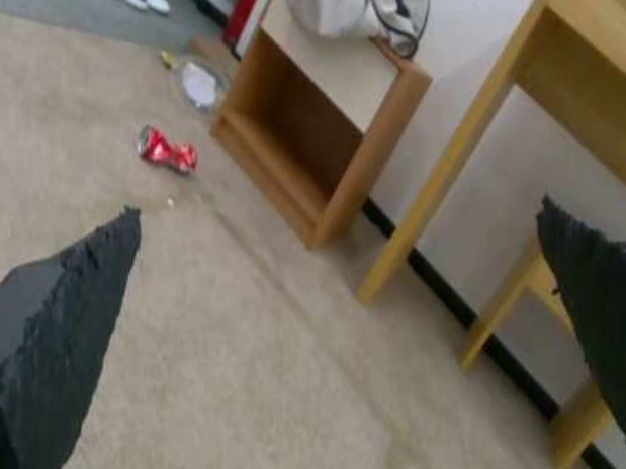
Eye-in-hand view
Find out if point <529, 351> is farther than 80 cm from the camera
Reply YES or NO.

YES

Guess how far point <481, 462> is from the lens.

About 116 cm

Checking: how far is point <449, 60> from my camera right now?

About 167 cm

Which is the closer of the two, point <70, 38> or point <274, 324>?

Point <274, 324>

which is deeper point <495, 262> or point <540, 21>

Point <495, 262>

